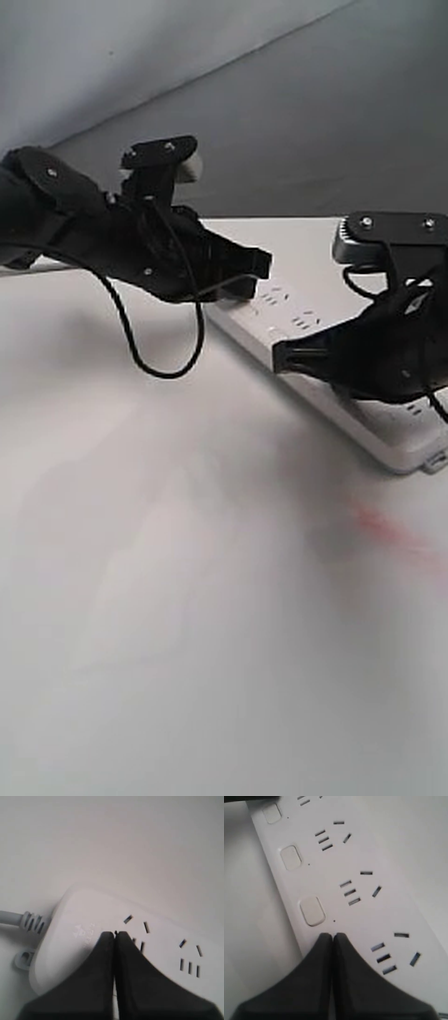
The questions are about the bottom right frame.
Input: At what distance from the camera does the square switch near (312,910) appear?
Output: about 13.5cm
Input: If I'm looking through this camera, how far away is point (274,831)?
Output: about 15.5cm
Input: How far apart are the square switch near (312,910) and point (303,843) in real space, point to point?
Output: about 4.6cm
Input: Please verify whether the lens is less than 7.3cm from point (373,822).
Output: no
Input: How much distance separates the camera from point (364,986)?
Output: about 7.0cm
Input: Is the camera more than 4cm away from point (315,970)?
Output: yes
